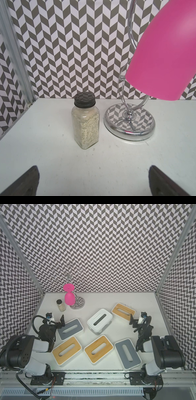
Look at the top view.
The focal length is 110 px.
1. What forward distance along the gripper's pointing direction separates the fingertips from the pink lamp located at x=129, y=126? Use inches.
6.9
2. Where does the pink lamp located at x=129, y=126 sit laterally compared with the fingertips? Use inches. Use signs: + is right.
4.4
